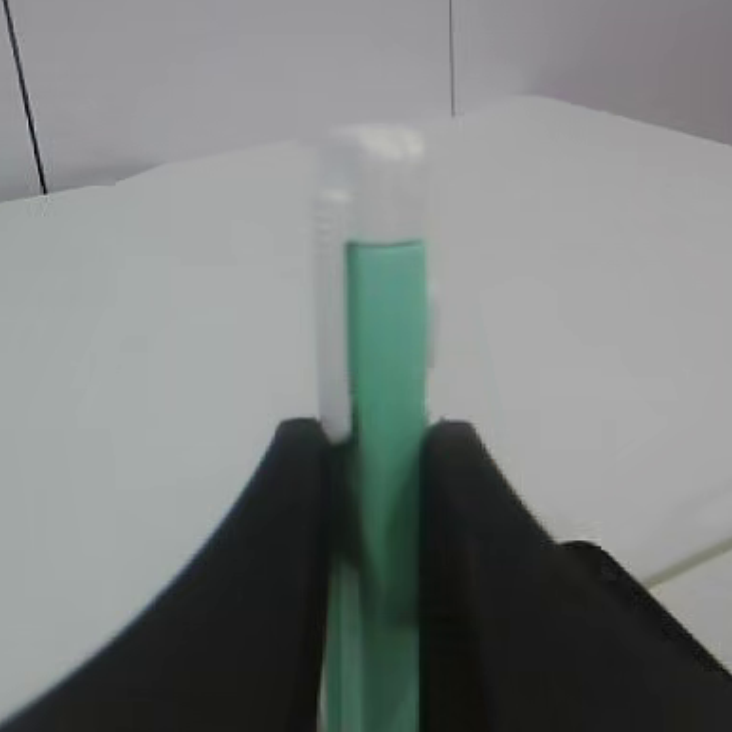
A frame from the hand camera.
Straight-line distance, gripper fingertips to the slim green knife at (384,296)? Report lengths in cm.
2.7 cm
